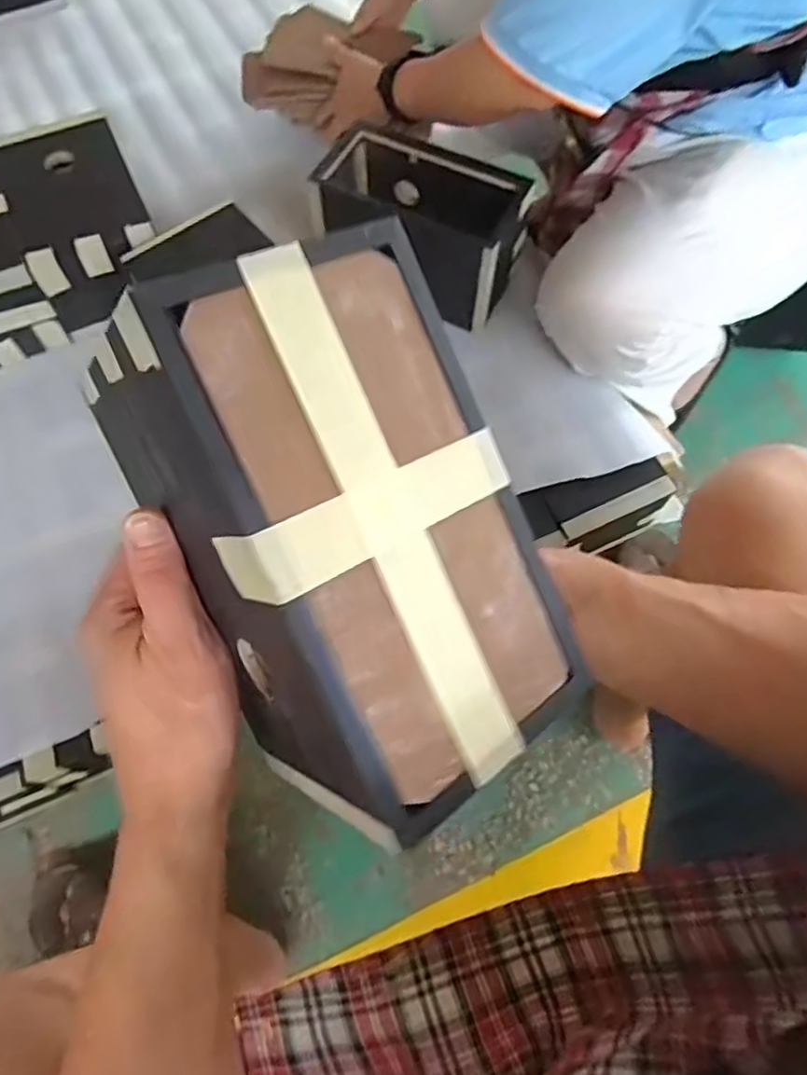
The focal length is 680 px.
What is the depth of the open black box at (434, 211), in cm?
76.6
